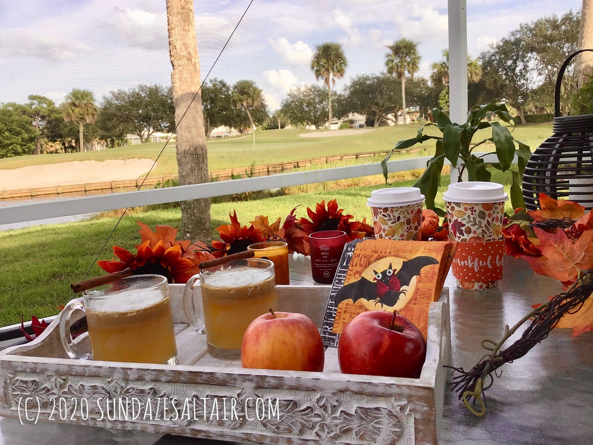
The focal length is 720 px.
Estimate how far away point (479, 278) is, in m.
1.011
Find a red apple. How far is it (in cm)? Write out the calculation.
Pixel: (381, 346)
Edge pixels: (338, 342), (425, 349)
Size in pixels = √((425 - 338)² + (349 - 342)²) = 87 px
Real size ≈ 8.0 cm
Depth = focal length × real size / size in pixels = 720 × 8.0 / 87 = 66.2 cm
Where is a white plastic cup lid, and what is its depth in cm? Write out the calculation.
Pixel: (475, 192)
Edge pixels: (443, 195), (507, 193)
Size in pixels = √((507 - 443)² + (195 - 193)²) = 64 px
Real size ≈ 8.6 cm
Depth = focal length × real size / size in pixels = 720 × 8.6 / 64 = 96.8 cm
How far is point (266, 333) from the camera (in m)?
0.691
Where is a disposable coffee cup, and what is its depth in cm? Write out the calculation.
Pixel: (476, 221)
Edge pixels: (472, 181), (482, 288)
Size in pixels = √((482 - 472)² + (288 - 181)²) = 107 px
Real size ≈ 14.5 cm
Depth = focal length × real size / size in pixels = 720 × 14.5 / 107 = 97.6 cm
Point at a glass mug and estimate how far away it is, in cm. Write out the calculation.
Pixel: (125, 322)
Edge pixels: (60, 324), (172, 320)
Size in pixels = √((172 - 60)² + (324 - 320)²) = 112 px
Real size ≈ 11.9 cm
Depth = focal length × real size / size in pixels = 720 × 11.9 / 112 = 76.5 cm
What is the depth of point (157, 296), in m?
0.772
